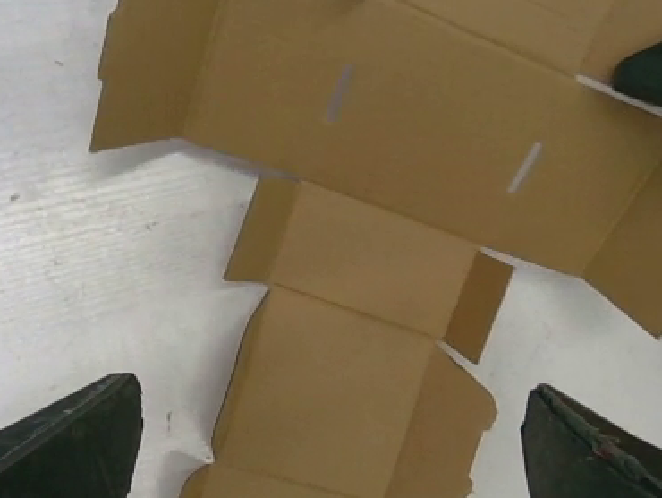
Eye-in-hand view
- farthest of pixel column 517, row 493 and the sheet at pixel column 428, row 120: pixel column 517, row 493
- 3D distance between pixel column 517, row 493 and the sheet at pixel column 428, row 120 (centimetres): 24.4
- est. distance pixel column 507, row 280 to pixel column 473, row 129 (centimetres): 10.1
- closer to viewer pixel column 473, row 129 vs pixel column 539, row 280: pixel column 473, row 129
